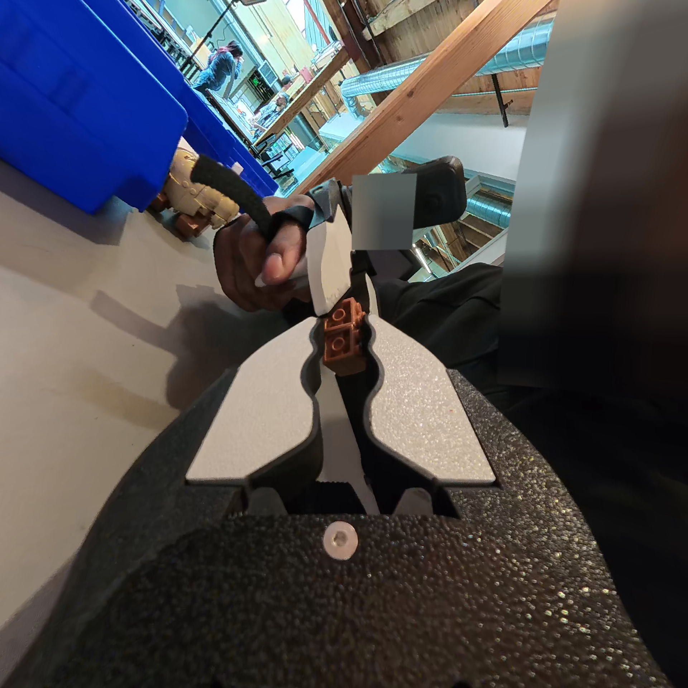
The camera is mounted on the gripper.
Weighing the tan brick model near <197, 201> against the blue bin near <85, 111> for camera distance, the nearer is the blue bin.
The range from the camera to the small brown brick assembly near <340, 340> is 13.1 cm.
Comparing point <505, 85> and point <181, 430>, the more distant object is point <505, 85>.
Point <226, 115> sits 371.7 cm from the camera.
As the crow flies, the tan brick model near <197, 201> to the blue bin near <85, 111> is 11.6 cm.
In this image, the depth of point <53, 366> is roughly 12.5 cm.
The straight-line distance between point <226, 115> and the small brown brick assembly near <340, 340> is 487.9 cm.
